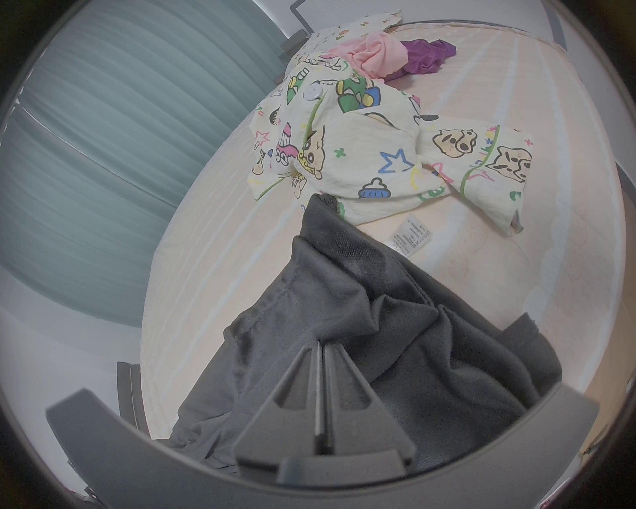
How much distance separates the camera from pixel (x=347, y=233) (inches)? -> 4.4 in
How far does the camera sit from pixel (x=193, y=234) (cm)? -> 40.7 cm
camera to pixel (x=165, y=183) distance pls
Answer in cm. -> 100.8 cm
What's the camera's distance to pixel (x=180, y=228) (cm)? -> 57.6 cm
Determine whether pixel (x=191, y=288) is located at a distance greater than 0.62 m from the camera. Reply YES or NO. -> NO
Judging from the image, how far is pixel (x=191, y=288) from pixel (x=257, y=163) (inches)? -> 10.5 in
